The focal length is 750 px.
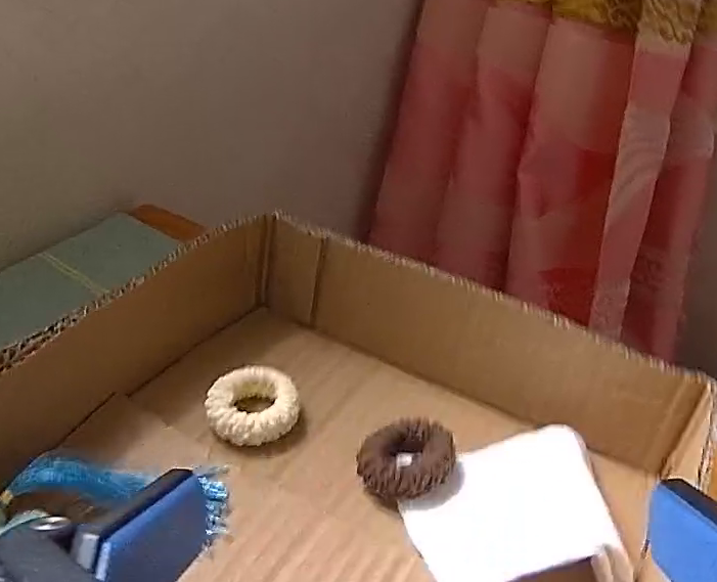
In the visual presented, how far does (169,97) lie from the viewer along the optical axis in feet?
1.81

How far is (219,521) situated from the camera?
29.8 centimetres

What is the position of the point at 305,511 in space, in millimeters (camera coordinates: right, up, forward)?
(-23, -92, 310)

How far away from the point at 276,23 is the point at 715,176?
0.75 m

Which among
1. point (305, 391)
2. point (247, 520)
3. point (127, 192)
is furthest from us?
point (127, 192)

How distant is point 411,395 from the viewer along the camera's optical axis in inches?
15.52

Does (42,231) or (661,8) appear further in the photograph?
(661,8)

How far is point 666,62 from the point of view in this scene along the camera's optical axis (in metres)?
0.73

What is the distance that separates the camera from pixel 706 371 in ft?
3.85

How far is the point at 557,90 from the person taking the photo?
2.468 feet

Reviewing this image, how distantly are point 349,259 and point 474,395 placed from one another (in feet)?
0.32

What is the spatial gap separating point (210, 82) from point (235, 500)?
1.244 feet

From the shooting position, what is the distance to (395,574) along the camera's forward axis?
0.29 metres

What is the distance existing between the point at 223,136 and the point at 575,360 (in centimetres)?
38.5

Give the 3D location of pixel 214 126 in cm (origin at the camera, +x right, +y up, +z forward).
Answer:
(-12.0, 13.5, 61.1)

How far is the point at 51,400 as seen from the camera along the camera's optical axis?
11.98 inches

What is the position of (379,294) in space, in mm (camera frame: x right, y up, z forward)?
(11, -2, 398)

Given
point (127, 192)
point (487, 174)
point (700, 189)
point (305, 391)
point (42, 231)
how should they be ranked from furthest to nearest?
point (700, 189) > point (487, 174) > point (127, 192) > point (42, 231) > point (305, 391)

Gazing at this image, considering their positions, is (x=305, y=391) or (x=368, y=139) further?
(x=368, y=139)

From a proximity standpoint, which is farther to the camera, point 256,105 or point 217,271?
point 256,105

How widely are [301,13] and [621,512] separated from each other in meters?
0.50

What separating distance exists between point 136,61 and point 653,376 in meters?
0.40

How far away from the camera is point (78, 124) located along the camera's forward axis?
0.49 metres
